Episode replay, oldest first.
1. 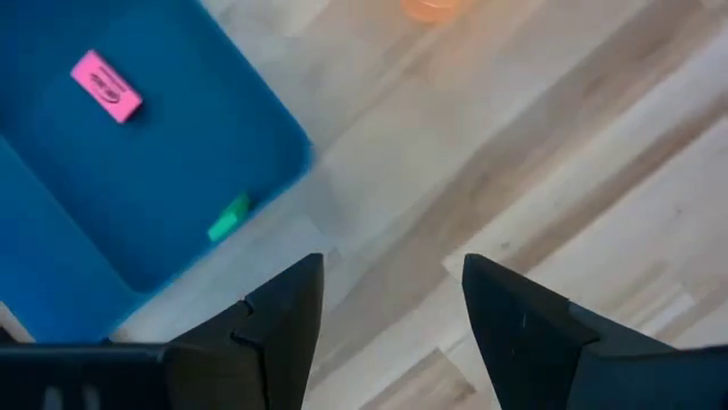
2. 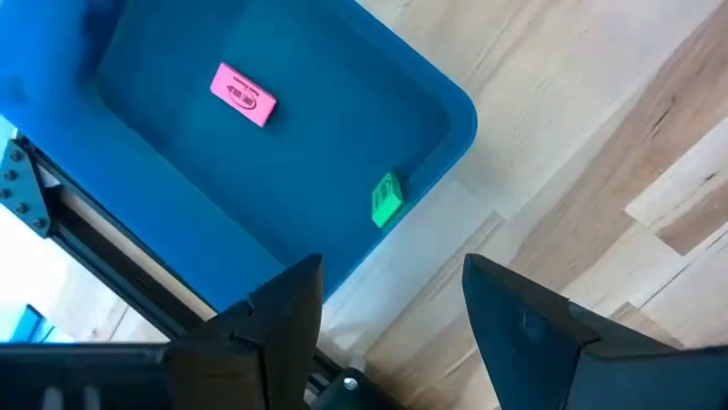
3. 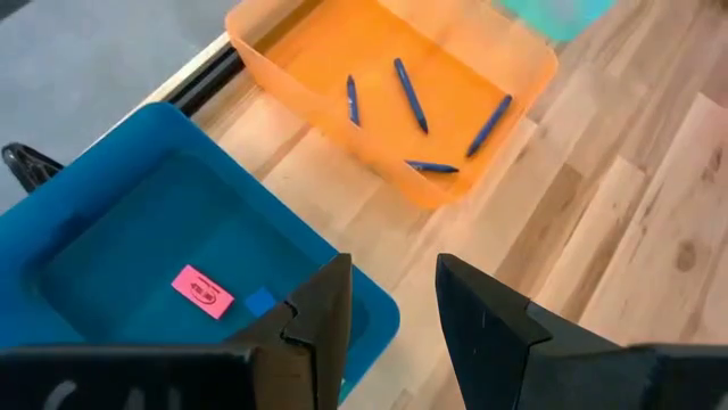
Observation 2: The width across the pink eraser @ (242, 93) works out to 2 centimeters.
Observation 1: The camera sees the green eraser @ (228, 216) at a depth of 21 centimeters.
